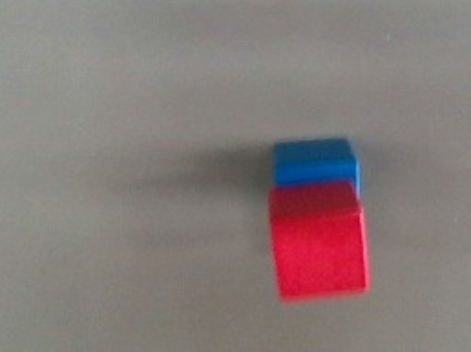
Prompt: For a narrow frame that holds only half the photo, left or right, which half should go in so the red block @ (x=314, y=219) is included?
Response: Right

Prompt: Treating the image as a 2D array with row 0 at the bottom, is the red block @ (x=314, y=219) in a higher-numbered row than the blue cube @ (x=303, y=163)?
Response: No

